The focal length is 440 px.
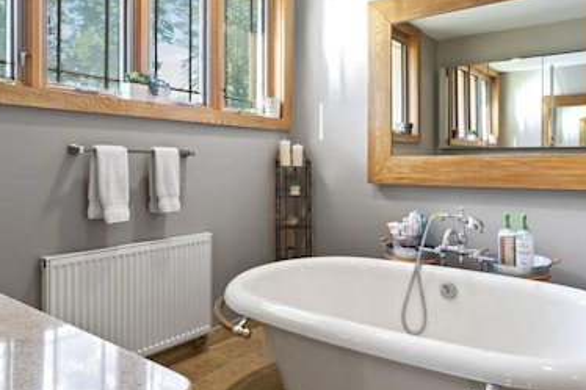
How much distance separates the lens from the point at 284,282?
6.88 feet

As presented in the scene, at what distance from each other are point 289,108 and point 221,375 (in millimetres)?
1729

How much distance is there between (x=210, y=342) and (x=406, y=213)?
1393 mm

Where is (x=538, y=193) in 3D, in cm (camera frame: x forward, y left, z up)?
(207, -124, 1)

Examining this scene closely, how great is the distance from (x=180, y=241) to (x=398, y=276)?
1.18 meters

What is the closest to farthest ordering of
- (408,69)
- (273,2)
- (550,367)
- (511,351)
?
(550,367), (511,351), (408,69), (273,2)

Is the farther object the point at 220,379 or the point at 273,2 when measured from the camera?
the point at 273,2

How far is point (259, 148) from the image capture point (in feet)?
9.66

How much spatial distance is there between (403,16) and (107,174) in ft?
5.92

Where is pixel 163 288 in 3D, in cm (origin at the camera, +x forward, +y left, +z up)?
(242, 65, -48)

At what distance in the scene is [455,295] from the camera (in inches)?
76.3

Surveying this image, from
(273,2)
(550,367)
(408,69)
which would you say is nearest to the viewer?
(550,367)

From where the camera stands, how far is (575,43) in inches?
76.5

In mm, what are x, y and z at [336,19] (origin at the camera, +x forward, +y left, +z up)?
(2852, -296, 1160)

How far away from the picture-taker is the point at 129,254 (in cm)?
228

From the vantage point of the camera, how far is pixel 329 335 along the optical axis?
4.58 feet

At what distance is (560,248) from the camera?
2016 millimetres

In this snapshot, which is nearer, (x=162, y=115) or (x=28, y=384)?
(x=28, y=384)

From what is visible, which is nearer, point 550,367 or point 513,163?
point 550,367

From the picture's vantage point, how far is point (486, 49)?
228cm

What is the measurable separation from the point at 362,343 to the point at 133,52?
1938 mm

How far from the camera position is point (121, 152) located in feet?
7.24

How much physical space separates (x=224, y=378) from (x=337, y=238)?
1.08m
